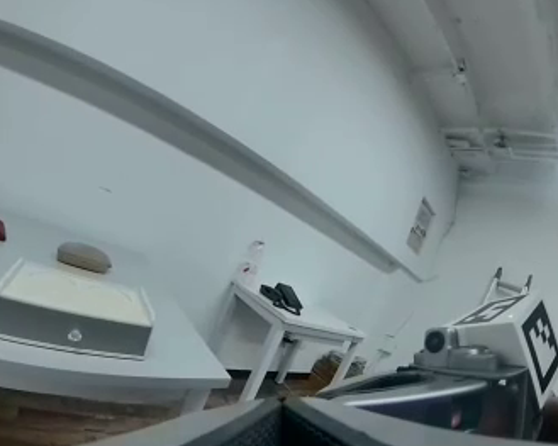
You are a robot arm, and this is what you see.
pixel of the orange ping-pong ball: No orange ping-pong ball in this image.
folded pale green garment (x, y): Folded pale green garment not found.
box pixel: x=73, y=309
